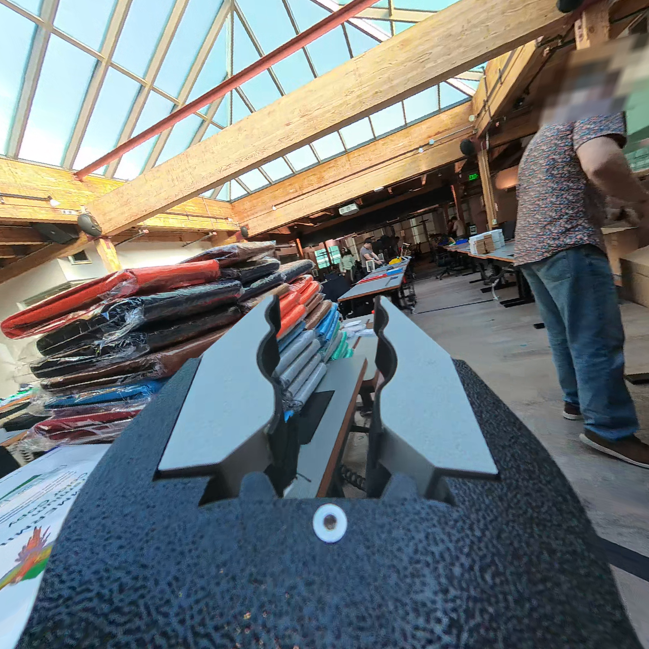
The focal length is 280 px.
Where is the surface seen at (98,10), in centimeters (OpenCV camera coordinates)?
(-314.4, -437.5, 400.5)

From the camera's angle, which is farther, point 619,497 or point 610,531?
point 619,497

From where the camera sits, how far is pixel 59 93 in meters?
4.37

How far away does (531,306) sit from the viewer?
3.68 m

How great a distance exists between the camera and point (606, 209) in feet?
4.19

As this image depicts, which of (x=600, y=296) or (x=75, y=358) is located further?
(x=600, y=296)

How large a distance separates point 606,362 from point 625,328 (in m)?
1.80

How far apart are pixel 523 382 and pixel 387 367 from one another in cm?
256.3

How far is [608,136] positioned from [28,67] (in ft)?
21.24

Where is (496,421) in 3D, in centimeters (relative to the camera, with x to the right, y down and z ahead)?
(4.4, 2.5, 7.2)

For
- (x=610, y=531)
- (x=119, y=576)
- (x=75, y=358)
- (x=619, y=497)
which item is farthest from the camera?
(x=619, y=497)

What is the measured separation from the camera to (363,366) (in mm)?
1014

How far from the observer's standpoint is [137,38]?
4.57 m

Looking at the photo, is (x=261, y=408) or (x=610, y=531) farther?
(x=610, y=531)

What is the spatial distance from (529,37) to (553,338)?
359.5 centimetres

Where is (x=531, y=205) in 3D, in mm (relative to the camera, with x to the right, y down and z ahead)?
(1012, -580, 1382)

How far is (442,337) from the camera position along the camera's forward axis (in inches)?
138.79

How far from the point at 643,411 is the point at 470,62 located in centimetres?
380.5

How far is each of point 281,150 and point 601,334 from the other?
411.7 cm

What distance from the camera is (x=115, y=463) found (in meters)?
0.06

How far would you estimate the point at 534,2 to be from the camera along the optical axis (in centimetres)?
289.4

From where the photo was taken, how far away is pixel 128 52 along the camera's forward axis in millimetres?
4620

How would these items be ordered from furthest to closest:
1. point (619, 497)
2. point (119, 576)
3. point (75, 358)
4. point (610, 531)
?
point (619, 497)
point (610, 531)
point (75, 358)
point (119, 576)
